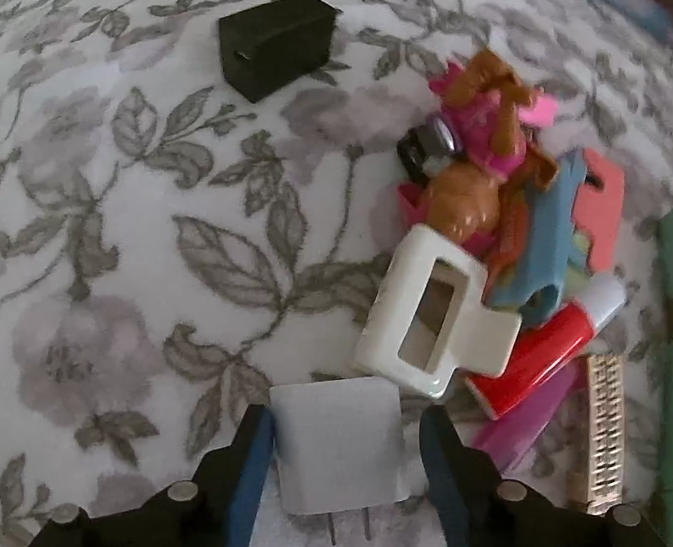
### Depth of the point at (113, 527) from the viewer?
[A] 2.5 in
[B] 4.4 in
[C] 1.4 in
A

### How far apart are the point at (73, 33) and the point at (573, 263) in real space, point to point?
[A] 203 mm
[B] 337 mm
B

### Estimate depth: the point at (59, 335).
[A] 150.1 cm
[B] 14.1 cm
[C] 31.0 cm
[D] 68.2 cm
B

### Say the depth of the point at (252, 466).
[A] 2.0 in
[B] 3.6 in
B

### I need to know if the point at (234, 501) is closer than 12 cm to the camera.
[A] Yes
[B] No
A

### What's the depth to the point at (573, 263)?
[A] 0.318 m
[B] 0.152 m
B

